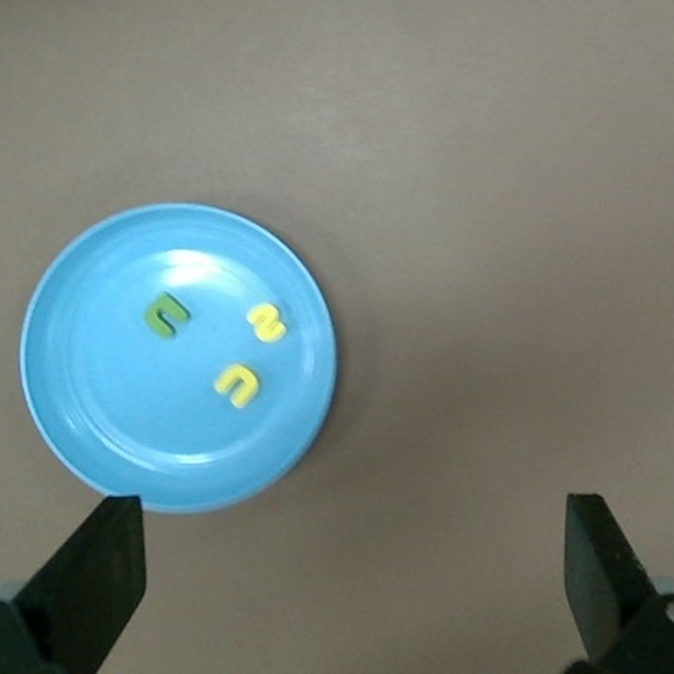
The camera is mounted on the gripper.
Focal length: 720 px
<question>Is the tool tip left of the blue plate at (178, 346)?
[1] Yes
[2] No</question>
<answer>[2]</answer>
<question>How much approach distance remains between the fingertips and the blue plate?
[1] 30.3 centimetres
[2] 64.4 centimetres</question>
<answer>[1]</answer>
